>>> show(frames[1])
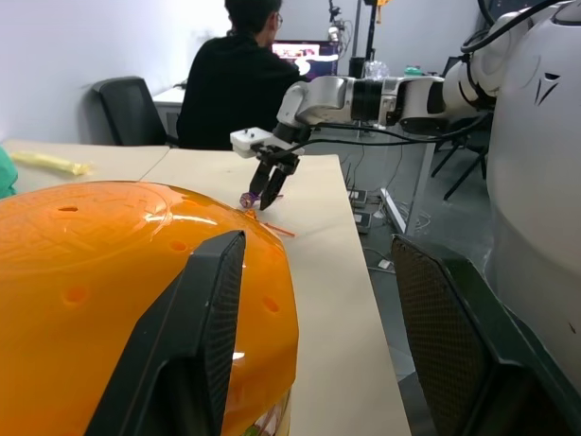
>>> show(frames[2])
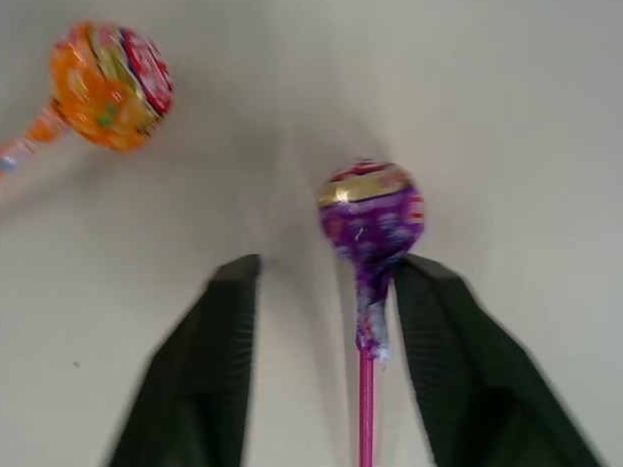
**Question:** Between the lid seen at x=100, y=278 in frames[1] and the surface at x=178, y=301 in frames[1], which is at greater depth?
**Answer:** The lid seen at x=100, y=278 in frames[1]

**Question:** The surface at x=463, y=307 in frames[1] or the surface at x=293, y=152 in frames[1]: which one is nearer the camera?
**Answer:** The surface at x=463, y=307 in frames[1]

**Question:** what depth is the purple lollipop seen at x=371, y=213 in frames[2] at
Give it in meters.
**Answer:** Around 0.086 m

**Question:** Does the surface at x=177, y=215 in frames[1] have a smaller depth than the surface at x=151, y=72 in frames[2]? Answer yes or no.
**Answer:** No

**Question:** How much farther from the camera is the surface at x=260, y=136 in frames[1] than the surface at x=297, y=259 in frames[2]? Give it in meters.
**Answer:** 0.443 m

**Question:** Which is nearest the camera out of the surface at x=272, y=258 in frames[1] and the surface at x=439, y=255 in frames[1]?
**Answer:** The surface at x=439, y=255 in frames[1]

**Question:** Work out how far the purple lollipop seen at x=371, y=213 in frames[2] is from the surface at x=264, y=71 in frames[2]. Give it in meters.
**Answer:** Around 0.047 m

